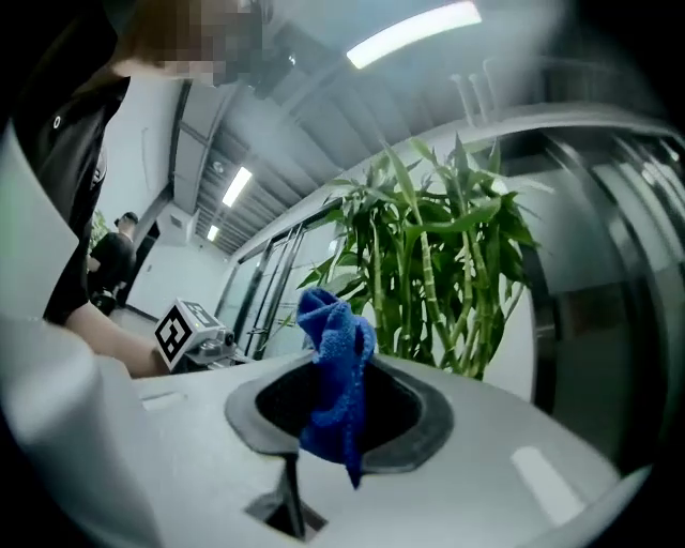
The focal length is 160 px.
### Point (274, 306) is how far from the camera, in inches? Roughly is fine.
65

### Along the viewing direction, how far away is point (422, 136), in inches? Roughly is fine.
53

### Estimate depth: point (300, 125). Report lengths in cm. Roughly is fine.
157

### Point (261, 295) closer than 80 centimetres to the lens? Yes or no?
No

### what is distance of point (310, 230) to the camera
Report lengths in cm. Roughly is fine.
196

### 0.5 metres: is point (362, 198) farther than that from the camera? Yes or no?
No

